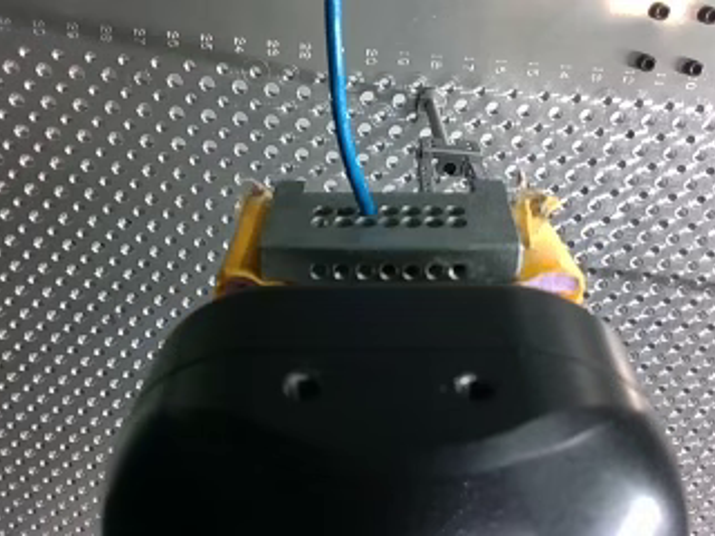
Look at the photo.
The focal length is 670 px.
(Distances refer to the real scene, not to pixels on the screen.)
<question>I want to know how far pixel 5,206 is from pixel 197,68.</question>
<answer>about 16.9 cm</answer>
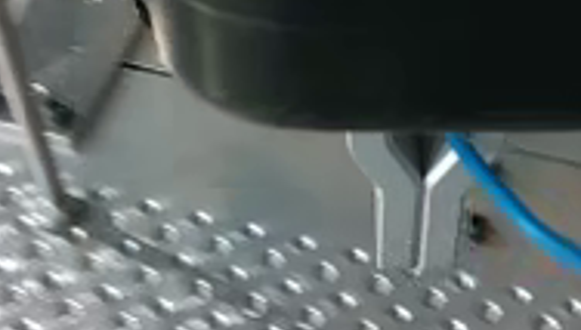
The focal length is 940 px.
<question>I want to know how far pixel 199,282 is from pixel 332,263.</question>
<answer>about 4.8 cm</answer>
